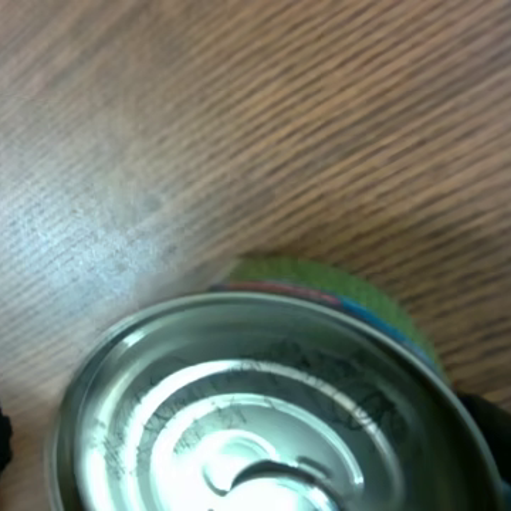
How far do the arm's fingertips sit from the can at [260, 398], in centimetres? roughly 2.5cm
